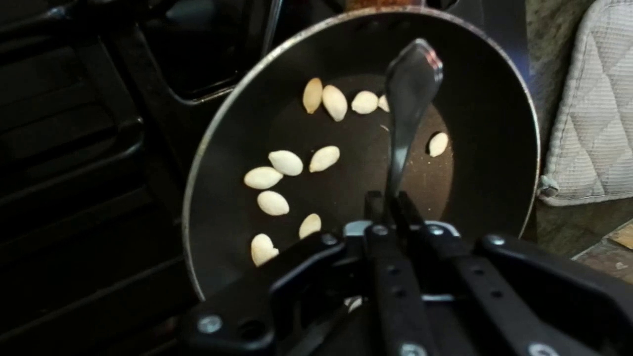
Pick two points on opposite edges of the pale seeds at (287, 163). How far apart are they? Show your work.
Actual span ≈ 2.1 cm
Endpoints: (269, 154), (302, 170)
Span in pixels = √((302 - 269)² + (170 - 154)²) = 37 px
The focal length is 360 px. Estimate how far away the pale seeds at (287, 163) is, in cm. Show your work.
Distance = focal length · actual span / span in pixels = 360 · 2.1 / 37 = 20.4 cm
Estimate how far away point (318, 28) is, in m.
0.153
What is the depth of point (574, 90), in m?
0.329
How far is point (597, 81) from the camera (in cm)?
33.5
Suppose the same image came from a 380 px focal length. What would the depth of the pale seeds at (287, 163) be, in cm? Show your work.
Distance = focal length · actual span / span in pixels = 380 · 2.1 / 37 = 21.6 cm
